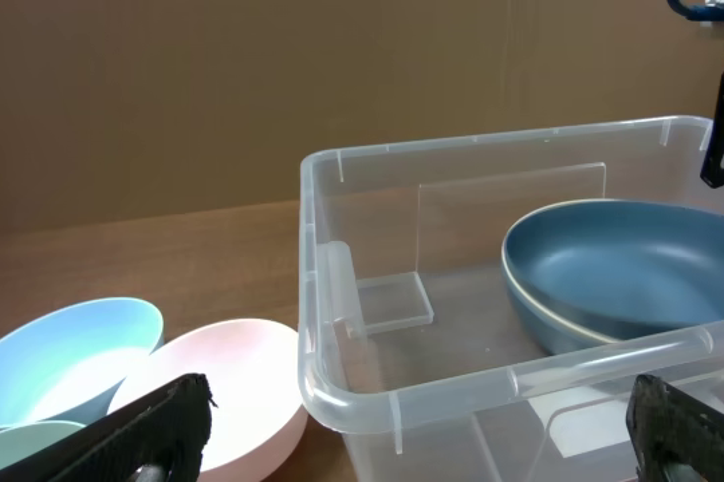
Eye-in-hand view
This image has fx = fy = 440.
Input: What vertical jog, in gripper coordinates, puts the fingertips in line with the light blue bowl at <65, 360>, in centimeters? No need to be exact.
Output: down 16
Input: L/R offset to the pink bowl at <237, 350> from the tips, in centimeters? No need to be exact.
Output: left 13
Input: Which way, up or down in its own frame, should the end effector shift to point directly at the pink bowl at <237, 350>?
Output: down
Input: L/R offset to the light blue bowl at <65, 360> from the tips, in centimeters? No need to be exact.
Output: left 28
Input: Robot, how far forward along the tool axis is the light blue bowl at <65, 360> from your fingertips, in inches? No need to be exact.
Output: 7
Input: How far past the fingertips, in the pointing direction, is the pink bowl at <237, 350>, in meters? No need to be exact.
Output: 0.17
